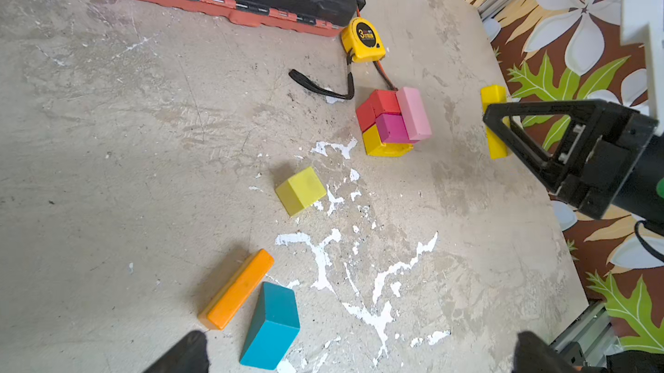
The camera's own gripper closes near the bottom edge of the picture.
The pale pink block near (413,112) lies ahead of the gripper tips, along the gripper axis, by 0.304 metres.
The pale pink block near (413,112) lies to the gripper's right.
